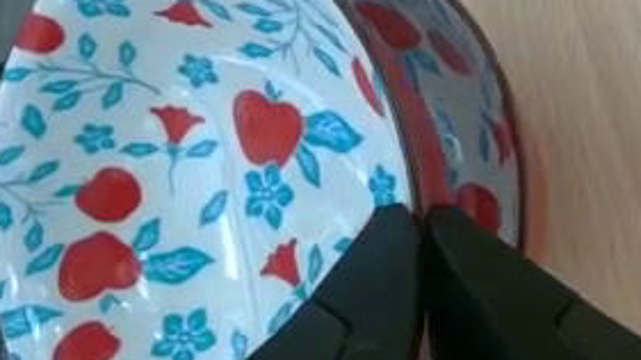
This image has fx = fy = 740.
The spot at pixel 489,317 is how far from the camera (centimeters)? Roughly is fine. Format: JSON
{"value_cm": 7}
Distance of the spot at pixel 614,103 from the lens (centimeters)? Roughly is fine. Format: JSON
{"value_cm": 18}
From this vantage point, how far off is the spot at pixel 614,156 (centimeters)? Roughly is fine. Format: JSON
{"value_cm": 17}
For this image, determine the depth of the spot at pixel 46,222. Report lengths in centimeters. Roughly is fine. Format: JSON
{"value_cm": 17}
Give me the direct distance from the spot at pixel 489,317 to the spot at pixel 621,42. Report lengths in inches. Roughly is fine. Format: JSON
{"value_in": 5}
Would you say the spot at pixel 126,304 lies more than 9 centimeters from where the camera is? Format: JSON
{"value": true}
